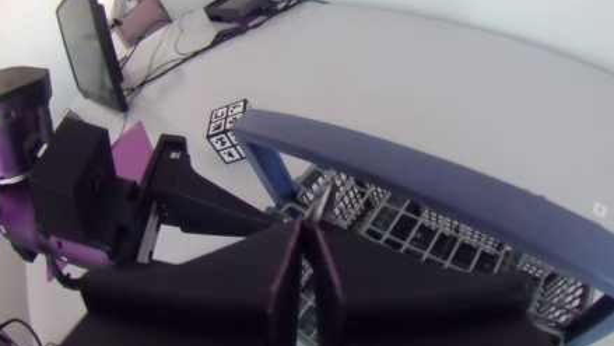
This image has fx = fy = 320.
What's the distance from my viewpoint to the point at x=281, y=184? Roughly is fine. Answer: 206 mm
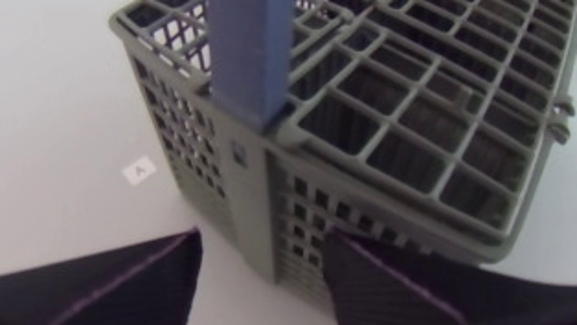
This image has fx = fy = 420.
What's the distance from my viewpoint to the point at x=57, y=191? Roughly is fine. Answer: 229 mm
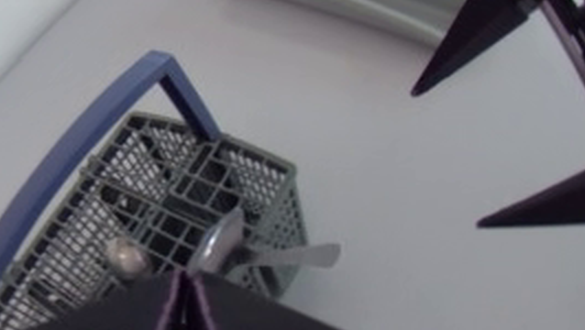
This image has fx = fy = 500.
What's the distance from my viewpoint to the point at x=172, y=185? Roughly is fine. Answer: 328 mm
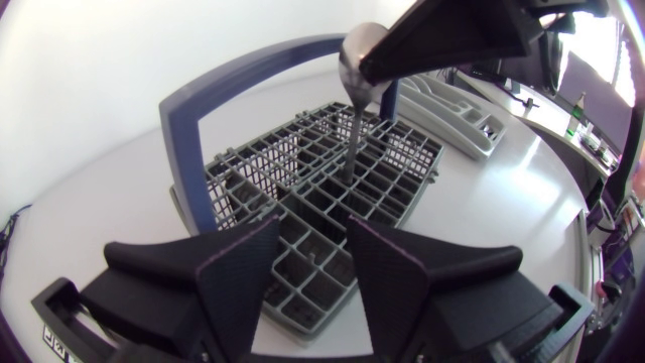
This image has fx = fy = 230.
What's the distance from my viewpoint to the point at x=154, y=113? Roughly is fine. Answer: 445 mm
